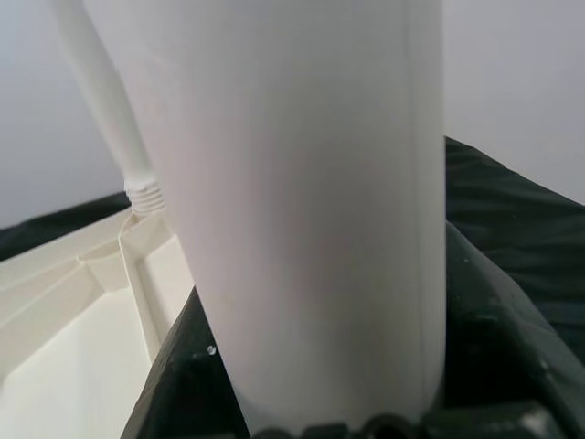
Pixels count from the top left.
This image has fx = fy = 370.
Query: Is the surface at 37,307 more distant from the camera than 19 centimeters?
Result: yes
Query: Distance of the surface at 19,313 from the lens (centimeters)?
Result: The surface at 19,313 sits 26.9 centimeters from the camera.
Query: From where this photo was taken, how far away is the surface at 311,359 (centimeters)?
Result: The camera is separated from the surface at 311,359 by 5.7 centimeters.
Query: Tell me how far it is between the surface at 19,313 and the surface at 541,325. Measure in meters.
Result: Measured point to point, the surface at 19,313 and the surface at 541,325 are 0.323 meters apart.
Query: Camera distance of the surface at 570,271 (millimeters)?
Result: The range from the camera to the surface at 570,271 is 232 millimeters.
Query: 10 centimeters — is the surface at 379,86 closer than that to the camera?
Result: yes
